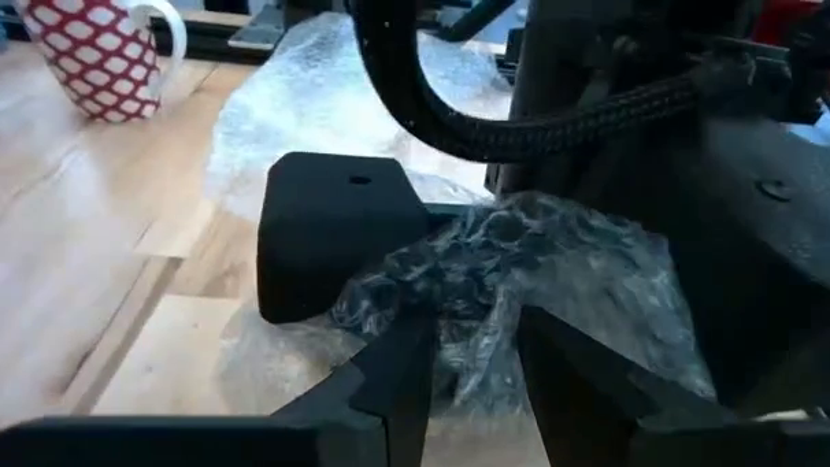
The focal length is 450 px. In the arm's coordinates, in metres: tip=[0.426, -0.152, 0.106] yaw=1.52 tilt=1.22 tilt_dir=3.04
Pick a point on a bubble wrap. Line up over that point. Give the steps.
Bubble wrap: pixel (463, 341)
Spot straight below the gripper: (482, 331)
Offset right in the picture ≈ -0.004 m
Offset up in the picture ≈ -0.001 m
Picture right, in the arm's axes = (cos(yaw), sin(yaw)) = (cos(1.52), sin(1.52)) = (0.051, 0.999)
Picture up, in the arm's axes = (-sin(yaw), cos(yaw)) = (-0.999, 0.051)
Move = offset right · picture right + offset up · picture up = -0.004 · (0.051, 0.999) + (-0.001) · (-0.999, 0.051) = (0.001, -0.004) m
Goal = tip + move = (0.426, -0.152) + (0.001, -0.004) = (0.427, -0.156) m
Length of the move = √(0.001² + (-0.004)²) = 0.004 m
Lined up before the move (within 0.02 m)? 0.004 < 0.02, so yes
